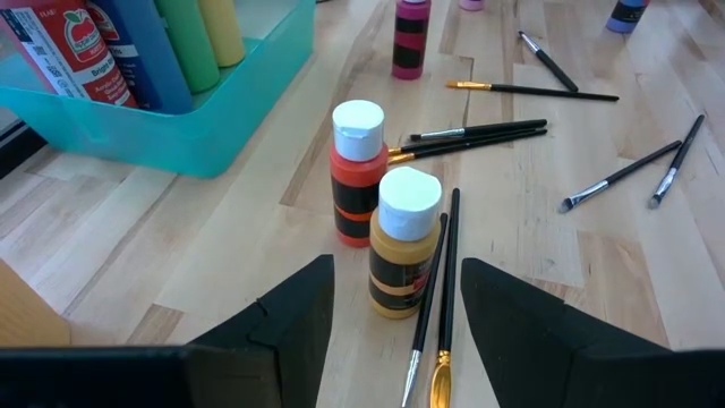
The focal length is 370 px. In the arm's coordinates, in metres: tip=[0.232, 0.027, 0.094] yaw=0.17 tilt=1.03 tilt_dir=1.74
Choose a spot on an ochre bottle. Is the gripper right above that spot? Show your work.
Ochre bottle: at (403, 244)
Going straight down, the gripper lands at: (386, 379)
Error right in the picture ≈ 0.007 m
Error up in the picture ≈ 0.042 m
Picture right, in the arm's axes = (cos(yaw), sin(yaw)) = (cos(0.17), sin(0.17)) = (0.986, 0.169)
Picture up, in the arm's axes = (-sin(yaw), cos(yaw)) = (-0.169, 0.986)
Move = error right · picture right + error up · picture up = 0.007 · (0.986, 0.169) + 0.042 · (-0.169, 0.986) = (0.000, 0.043) m
Target = tip + move = (0.232, 0.027) + (0.000, 0.043) = (0.232, 0.070) m
Distance to move = √(0.000² + 0.043²) = 0.043 m
Lined up (within 0.02 m)? 0.043 ≥ 0.02, so no
